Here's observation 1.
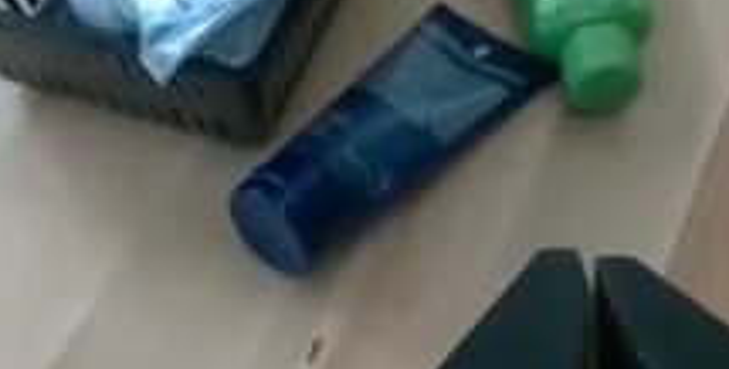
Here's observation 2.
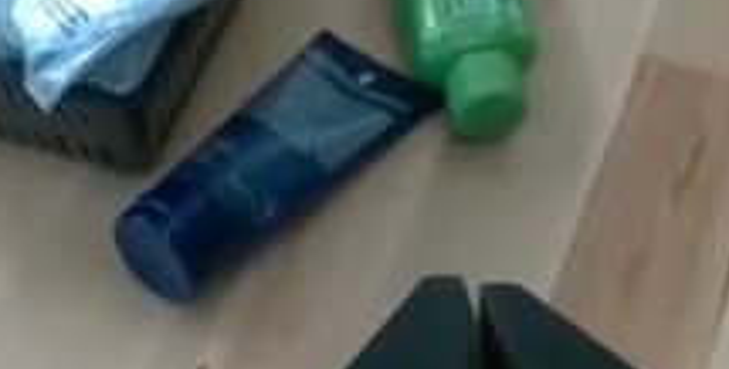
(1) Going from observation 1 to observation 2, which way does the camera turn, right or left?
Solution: right
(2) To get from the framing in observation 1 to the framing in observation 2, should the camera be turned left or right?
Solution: right
